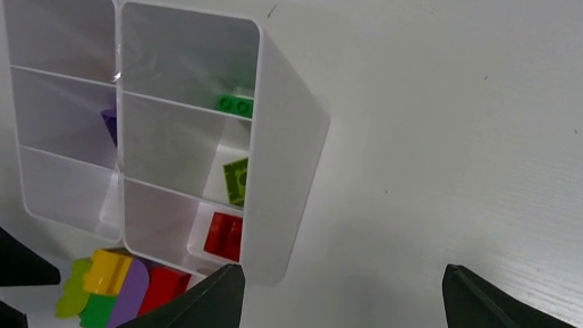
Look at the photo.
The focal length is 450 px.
Query: If the fingers spread to 2 inches, is the separate orange lego at pixel (104, 278) too wide for them? Yes or no?
Result: No
Query: What should the robot do to move the separate orange lego at pixel (104, 278) to where the purple block at pixel (136, 280) is? Give the distances along the camera's left/right, up/down and forward/back. Use inches. Positive means right and up and forward.
Result: (0.8, -0.1, 0.2)
